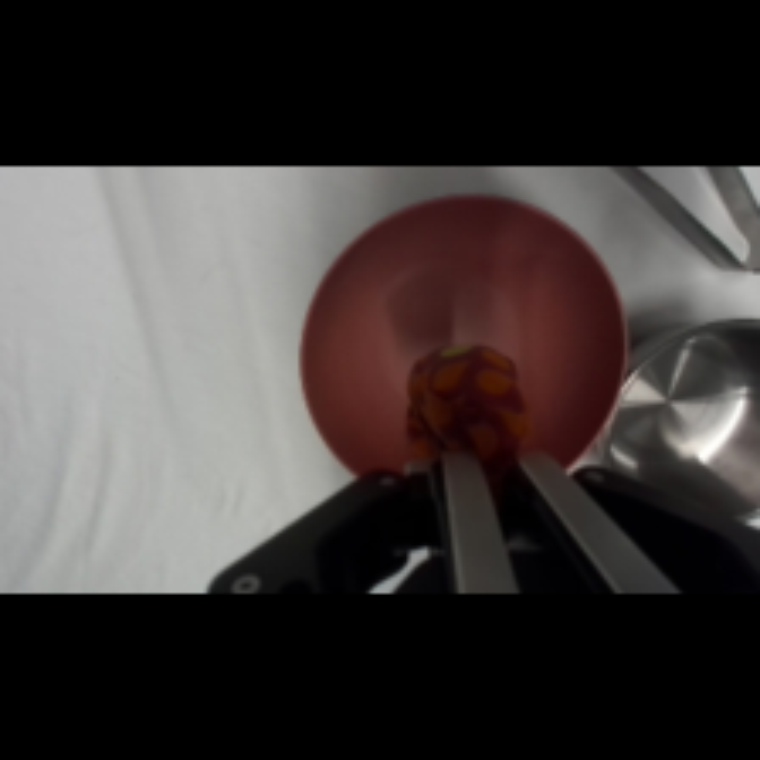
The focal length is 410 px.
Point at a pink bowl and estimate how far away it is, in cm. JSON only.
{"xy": [503, 276], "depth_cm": 25.7}
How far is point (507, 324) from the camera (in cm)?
26.8
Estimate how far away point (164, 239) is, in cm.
26.2
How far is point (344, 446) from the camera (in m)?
0.24
